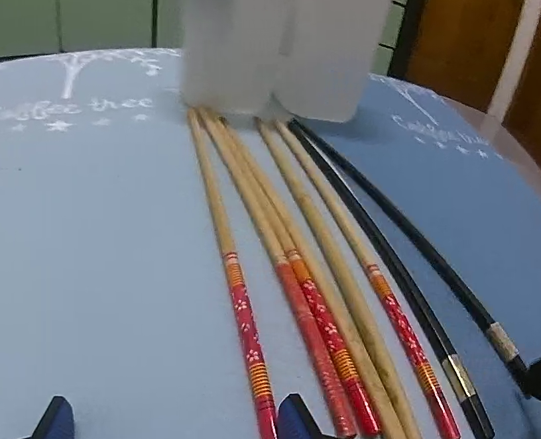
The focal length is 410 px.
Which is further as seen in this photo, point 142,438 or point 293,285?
point 293,285

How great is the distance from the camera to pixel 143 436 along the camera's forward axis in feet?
0.358

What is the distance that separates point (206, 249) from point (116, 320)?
0.178 feet

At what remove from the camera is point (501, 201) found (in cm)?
30.1

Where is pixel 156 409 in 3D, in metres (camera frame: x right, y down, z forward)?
(-0.036, 0.061, 0.117)

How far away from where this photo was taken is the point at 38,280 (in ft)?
0.478

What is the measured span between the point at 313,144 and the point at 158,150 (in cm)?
10.9

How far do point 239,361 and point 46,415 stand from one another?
0.233ft

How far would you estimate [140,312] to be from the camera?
0.479ft

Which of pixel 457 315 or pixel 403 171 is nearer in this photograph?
pixel 457 315

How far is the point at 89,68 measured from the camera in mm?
328

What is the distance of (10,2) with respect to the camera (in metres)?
1.482

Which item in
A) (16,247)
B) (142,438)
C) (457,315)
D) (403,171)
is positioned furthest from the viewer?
(403,171)

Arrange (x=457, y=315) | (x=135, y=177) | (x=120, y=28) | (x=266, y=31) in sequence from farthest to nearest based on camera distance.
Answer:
(x=120, y=28) > (x=266, y=31) > (x=135, y=177) > (x=457, y=315)

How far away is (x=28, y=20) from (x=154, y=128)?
192.6 centimetres

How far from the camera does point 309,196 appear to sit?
0.222 metres

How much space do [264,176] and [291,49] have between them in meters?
0.116

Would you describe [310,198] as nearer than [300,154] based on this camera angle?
Yes

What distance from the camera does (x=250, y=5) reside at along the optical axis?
9.48 inches

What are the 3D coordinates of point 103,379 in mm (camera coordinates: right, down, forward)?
(-56, 54, 121)

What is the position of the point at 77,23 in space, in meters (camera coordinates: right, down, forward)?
(-0.839, -0.985, 1.628)

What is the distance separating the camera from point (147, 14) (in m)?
1.647

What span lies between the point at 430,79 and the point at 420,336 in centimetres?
266.0
